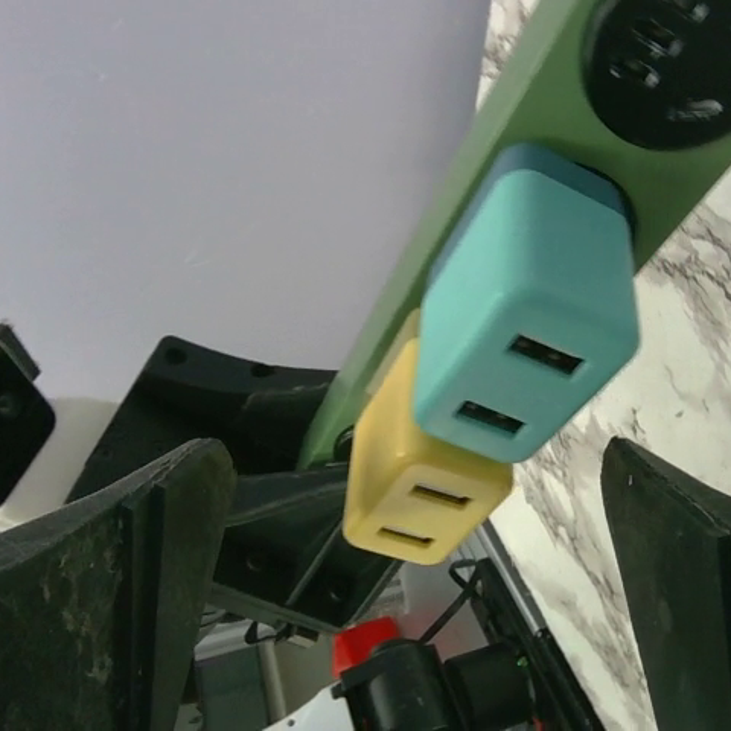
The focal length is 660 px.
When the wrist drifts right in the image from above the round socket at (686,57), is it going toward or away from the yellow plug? away from
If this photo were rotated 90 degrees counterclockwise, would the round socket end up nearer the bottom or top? top
